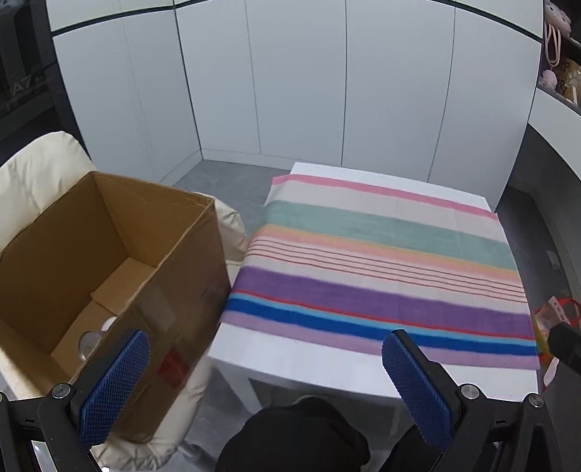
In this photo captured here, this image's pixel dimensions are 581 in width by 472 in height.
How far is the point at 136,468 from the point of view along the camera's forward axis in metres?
0.230

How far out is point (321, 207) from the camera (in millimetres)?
581

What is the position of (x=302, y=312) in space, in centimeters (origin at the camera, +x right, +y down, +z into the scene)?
(1.8, 11.2, 40.0)

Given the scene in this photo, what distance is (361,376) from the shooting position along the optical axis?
326mm

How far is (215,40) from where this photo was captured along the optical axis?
3.732 ft

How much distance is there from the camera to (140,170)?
1.232m

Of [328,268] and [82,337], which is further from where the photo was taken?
[328,268]

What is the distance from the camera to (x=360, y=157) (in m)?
1.365

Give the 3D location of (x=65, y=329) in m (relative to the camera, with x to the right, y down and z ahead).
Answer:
(-0.419, 0.171, 0.375)

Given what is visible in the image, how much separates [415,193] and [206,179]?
48.22 inches

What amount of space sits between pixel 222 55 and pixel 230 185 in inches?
28.47

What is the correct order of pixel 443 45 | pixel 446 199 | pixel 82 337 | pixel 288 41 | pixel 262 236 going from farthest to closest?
pixel 288 41 → pixel 443 45 → pixel 446 199 → pixel 262 236 → pixel 82 337

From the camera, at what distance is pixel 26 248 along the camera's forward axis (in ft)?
0.930

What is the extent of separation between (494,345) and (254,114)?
4.726 feet

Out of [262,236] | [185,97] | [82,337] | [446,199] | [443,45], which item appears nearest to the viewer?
[82,337]

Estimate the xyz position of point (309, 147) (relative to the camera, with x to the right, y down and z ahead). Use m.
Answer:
(0.107, -0.470, 1.426)

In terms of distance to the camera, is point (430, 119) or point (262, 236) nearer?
point (262, 236)

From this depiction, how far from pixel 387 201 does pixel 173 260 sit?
19.04 inches

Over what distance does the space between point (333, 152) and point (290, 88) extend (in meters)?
0.398

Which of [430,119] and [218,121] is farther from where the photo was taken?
[218,121]

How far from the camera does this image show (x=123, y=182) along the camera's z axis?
372 millimetres

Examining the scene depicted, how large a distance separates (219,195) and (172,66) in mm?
788

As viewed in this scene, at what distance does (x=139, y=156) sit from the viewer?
119.8 centimetres
